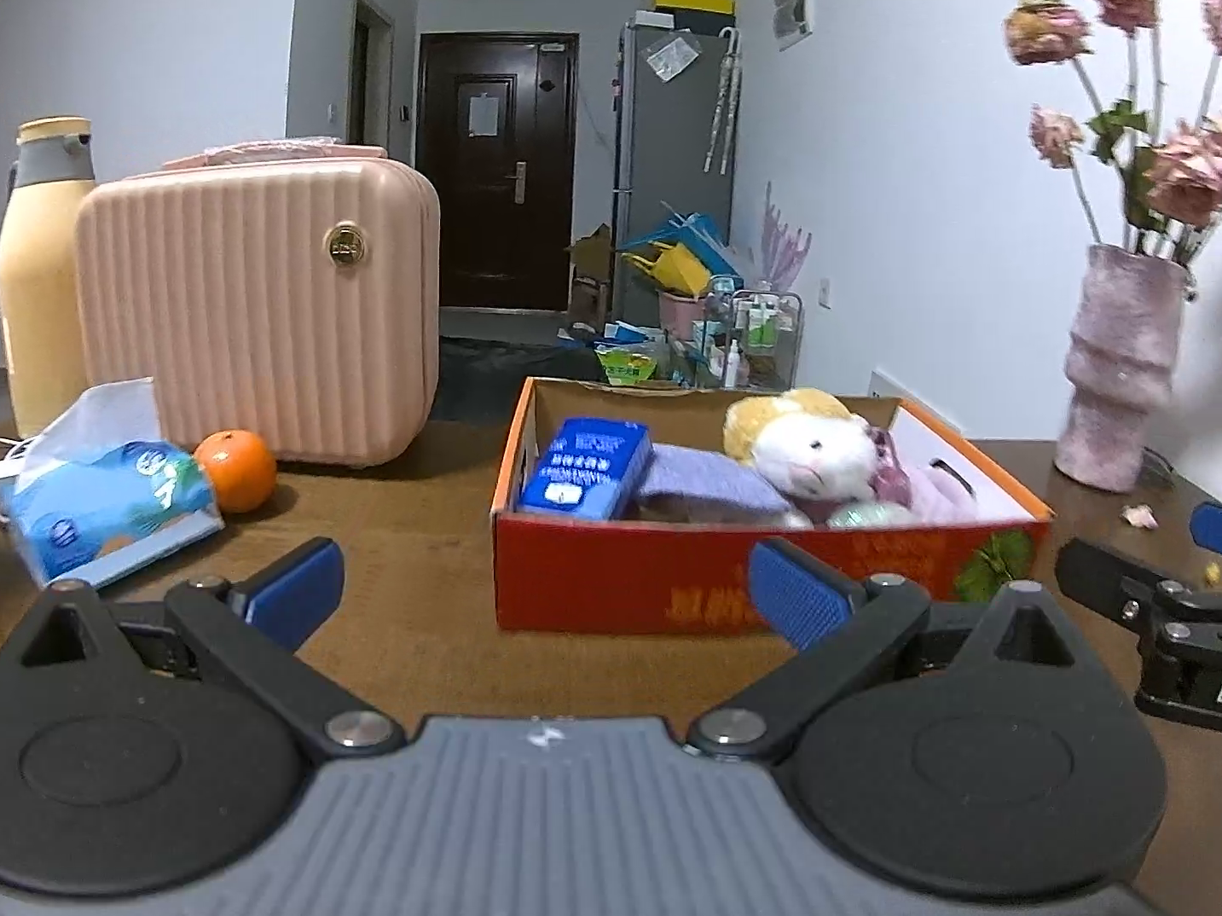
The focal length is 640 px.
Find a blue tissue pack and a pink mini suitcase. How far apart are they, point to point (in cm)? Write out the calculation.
Blue tissue pack: pixel (587, 470), depth ≈ 34.3 cm
Pink mini suitcase: pixel (263, 304), depth ≈ 42.9 cm
Offset in the image plane ≈ 25.1 cm
Depth offset = 42.9 − 34.3 = 8.6 cm
Total distance = √(offset in the image plane² + depth offset²) = √(25.1² + 8.6²) = 26.5 cm
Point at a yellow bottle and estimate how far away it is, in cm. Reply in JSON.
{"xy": [37, 269], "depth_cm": 42.9}
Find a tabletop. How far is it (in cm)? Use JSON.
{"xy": [399, 585], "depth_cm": 34.8}
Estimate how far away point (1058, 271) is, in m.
0.773
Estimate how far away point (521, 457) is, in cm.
39.8
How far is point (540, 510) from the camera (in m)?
0.323
